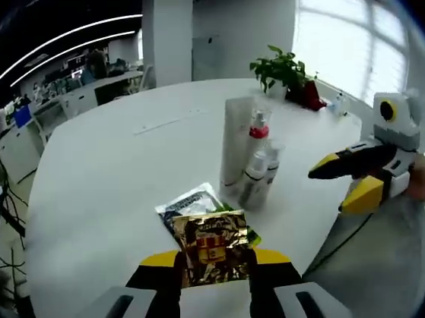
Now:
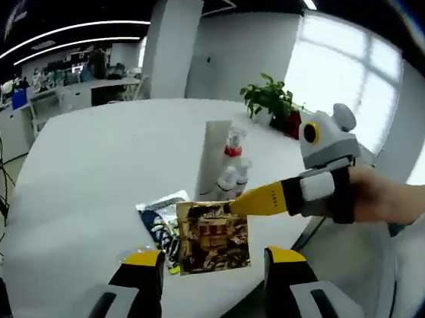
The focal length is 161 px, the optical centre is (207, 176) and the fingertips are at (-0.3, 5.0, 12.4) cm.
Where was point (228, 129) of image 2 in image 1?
[251, 106]
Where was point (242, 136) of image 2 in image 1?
[268, 113]
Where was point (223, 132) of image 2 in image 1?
[246, 111]
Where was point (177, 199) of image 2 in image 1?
[201, 193]
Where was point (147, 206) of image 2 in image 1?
[168, 206]
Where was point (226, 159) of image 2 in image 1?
[253, 141]
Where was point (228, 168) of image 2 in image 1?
[257, 153]
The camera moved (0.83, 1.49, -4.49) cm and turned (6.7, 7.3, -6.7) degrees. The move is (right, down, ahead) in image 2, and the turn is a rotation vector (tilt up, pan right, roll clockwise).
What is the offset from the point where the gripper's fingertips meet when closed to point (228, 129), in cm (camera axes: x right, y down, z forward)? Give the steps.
Same point in image 1: (251, 106)
Lens distortion: small
Without the rotation = (251, 106) rotated by (-6.7, -7.3, 6.7) degrees = (235, 133)
Parallax in x = 235 - 228 = 7 px, too small to triangulate
Depth by eye ~ 27.6 cm
Right of the camera ~ 3.7 cm
Down from the camera ~ -8.4 cm
From the fingertips = (right, down, depth) - fingertips = (3.7, -8.4, 27.6) - (-0.3, 5.0, 12.4) = (4.0, -13.4, 15.2) cm
Would the fingertips close on that exact spot? no
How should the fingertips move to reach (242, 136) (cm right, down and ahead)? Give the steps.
Same point in image 1: (268, 113)
Lens distortion: too large to triangulate
Depth by eye ~ 30.0 cm
Right of the camera ~ 6.8 cm
Down from the camera ~ -7.8 cm
From the fingertips = (right, down, depth) - fingertips = (6.8, -7.8, 30.0) - (-0.3, 5.0, 12.4) = (7.1, -12.8, 17.6) cm
Would the fingertips close on that exact spot? no
